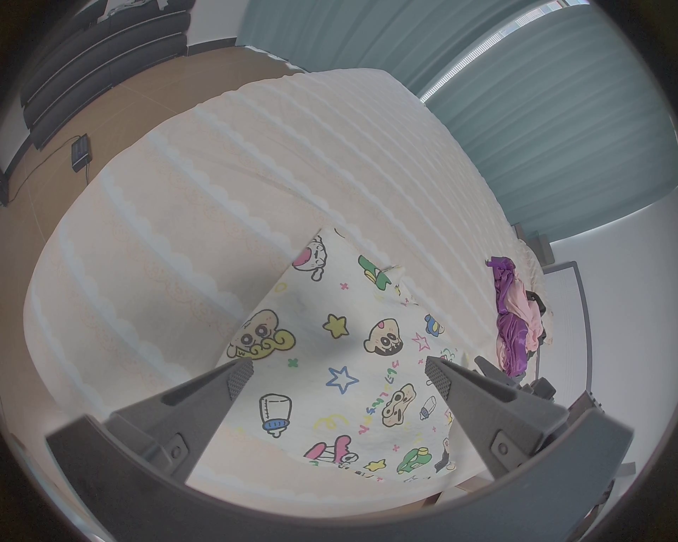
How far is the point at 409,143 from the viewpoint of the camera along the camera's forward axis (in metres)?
0.412

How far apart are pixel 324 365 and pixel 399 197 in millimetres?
297

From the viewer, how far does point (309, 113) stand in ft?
0.860

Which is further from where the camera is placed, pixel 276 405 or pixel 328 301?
pixel 328 301

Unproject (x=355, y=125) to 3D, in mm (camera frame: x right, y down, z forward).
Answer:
(36, -300, 316)

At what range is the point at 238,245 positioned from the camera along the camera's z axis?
0.535ft

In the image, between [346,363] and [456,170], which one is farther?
[456,170]

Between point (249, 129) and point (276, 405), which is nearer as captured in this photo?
point (276, 405)

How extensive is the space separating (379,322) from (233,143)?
0.900 feet

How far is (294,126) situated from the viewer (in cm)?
23.7

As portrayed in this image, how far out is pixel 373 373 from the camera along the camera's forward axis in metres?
0.154

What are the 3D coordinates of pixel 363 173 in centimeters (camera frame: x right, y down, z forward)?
(4.2, -16.0, 27.9)

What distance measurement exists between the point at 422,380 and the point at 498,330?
0.451 metres

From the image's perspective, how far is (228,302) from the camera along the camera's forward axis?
147 millimetres

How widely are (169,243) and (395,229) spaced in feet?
0.953

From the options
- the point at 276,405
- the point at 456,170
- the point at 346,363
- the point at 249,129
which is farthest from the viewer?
the point at 456,170

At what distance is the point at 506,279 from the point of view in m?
0.458

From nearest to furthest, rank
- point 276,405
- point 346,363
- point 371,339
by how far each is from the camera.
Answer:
1. point 276,405
2. point 346,363
3. point 371,339

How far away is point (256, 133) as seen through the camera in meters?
0.202

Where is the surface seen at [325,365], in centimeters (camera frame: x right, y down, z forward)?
(-1.0, 7.5, 13.5)

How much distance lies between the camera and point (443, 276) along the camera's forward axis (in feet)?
1.045

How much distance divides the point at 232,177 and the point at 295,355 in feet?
0.639

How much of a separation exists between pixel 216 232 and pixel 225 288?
5.7 cm
